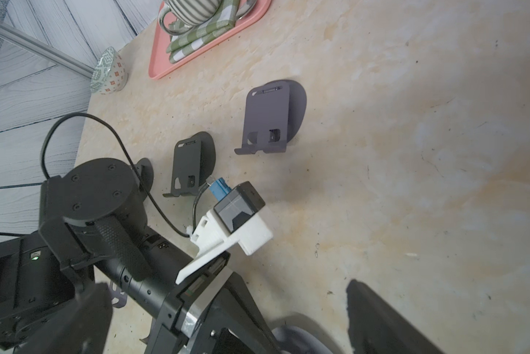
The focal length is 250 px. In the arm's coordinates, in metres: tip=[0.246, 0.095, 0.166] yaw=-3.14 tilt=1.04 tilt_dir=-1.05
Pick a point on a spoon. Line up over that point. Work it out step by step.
Spoon: pixel (247, 6)
Spot straight below the gripper: (351, 272)
Offset right in the picture ≈ -0.085 m
Offset up in the picture ≈ 0.332 m
Picture right, in the arm's axes = (cos(yaw), sin(yaw)) = (cos(-3.14), sin(-3.14)) = (-1.000, -0.002)
Picture up, in the arm's axes = (-sin(yaw), cos(yaw)) = (0.002, -1.000)
Move = offset right × picture right + offset up × picture up = -0.085 × (-1.000, -0.002) + 0.332 × (0.002, -1.000) = (0.086, -0.332) m
Goal = tip + move = (0.246, 0.095) + (0.086, -0.332) = (0.332, -0.237) m
Distance to move = √(0.086² + (-0.332)²) = 0.343 m
Lined up to begin with (within 0.02 m)? 0.343 ≥ 0.02, so no
